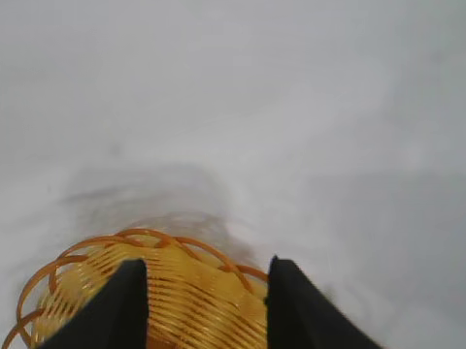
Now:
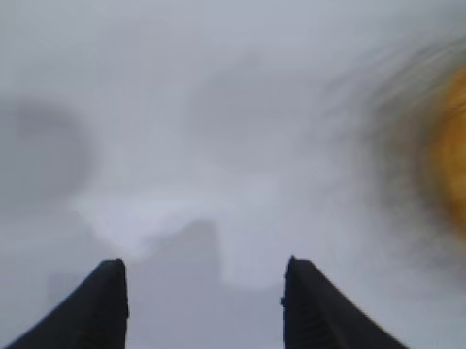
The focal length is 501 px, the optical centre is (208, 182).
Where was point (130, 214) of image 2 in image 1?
out of view
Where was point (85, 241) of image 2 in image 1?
out of view
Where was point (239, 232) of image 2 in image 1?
out of view
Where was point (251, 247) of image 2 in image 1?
out of view
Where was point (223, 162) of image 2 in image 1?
out of view
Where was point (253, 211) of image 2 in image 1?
out of view
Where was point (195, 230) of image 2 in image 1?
out of view
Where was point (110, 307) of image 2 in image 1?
on the gripper
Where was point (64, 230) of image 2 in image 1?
out of view
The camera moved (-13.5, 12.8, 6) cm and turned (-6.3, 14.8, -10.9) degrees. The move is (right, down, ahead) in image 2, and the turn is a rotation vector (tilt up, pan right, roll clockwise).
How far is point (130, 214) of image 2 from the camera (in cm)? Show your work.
Match in image 1: out of view, so can't triangulate
Estimated depth ≈ 18.1 cm
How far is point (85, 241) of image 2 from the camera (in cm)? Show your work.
Match in image 1: out of view, so can't triangulate
Estimated depth ≈ 17.8 cm
